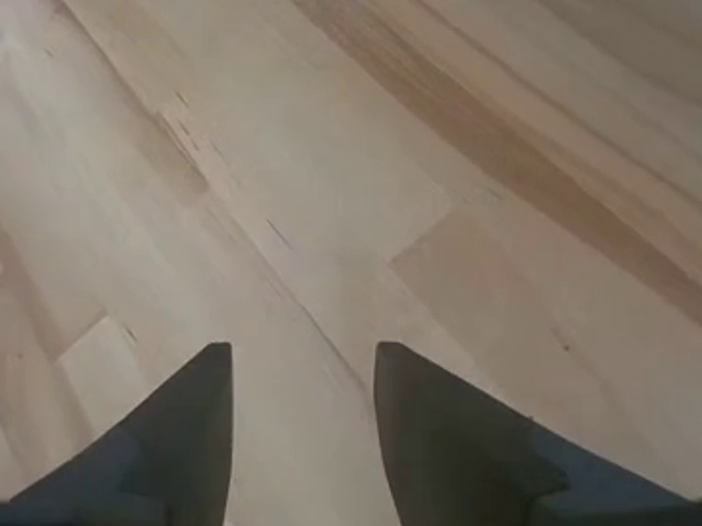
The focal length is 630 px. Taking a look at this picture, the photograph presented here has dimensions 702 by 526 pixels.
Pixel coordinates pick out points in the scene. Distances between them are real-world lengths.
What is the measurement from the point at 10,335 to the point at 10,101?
178 millimetres

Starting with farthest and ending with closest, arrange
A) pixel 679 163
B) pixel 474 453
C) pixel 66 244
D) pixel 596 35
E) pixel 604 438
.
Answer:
pixel 66 244 → pixel 596 35 → pixel 679 163 → pixel 604 438 → pixel 474 453

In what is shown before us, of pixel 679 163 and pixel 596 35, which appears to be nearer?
pixel 679 163

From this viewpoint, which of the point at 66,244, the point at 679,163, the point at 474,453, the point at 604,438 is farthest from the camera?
the point at 66,244

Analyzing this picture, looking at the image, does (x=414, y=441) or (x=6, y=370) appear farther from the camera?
(x=6, y=370)

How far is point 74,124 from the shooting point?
1.313 feet

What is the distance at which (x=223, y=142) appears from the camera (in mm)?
370

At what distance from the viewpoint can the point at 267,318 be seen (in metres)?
0.329

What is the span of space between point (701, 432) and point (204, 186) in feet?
0.879

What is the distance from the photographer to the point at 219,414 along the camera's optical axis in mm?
82

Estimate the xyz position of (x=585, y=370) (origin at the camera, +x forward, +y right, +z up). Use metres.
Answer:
(0.294, 0.100, -0.047)

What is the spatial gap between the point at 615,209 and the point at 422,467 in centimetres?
25.8

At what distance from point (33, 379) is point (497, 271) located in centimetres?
26.5

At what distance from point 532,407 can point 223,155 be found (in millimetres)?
214

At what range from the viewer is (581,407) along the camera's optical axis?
291 millimetres

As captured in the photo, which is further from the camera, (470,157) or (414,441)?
(470,157)

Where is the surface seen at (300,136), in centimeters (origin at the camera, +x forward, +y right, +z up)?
(36.0, -3.0, 7.3)

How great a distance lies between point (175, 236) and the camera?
356mm

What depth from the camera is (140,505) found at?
54 mm

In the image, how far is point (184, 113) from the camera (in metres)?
0.383

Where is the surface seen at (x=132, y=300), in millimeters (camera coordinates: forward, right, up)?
(349, -127, -22)

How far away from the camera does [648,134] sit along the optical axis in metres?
0.323

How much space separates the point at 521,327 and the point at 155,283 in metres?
0.195
